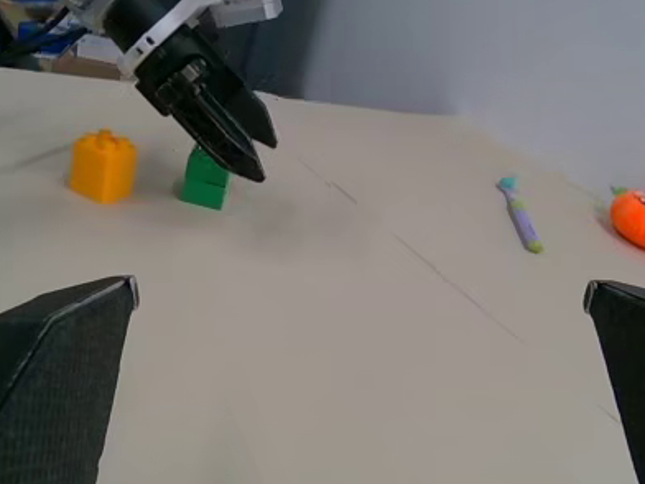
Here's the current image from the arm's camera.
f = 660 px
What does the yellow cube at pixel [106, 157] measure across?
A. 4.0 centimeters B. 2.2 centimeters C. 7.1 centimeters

A.

